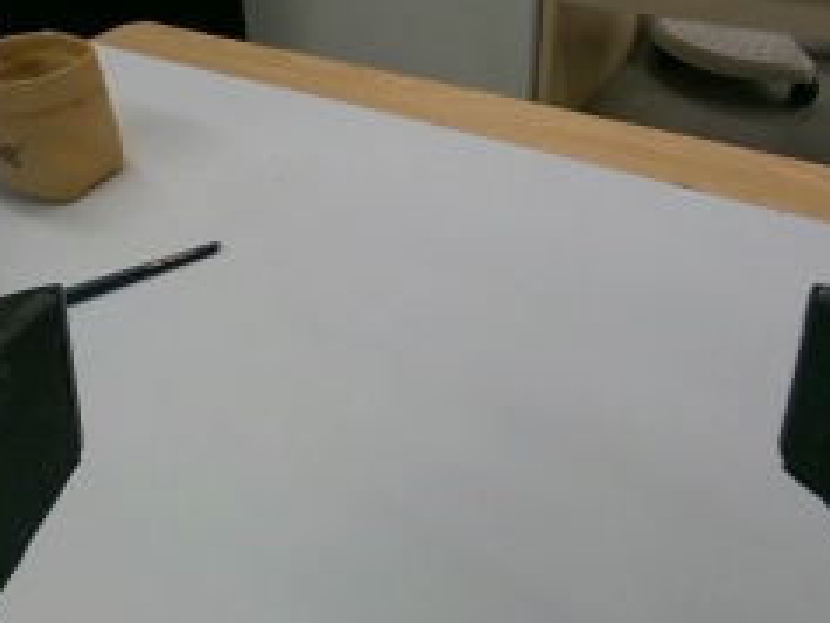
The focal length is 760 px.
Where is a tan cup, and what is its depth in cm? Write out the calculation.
Pixel: (43, 120)
Opposite edges: (17, 37), (67, 201)
Size in pixels = sqrt((67 - 17)**2 + (201 - 37)**2) = 171 px
Physical size ~ 10.0 cm
Distance = focal length * physical size / size in pixels = 760 * 10.0 / 171 = 44.4 cm
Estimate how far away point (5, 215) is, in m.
0.433
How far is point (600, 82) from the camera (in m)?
1.837
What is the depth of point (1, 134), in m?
0.413
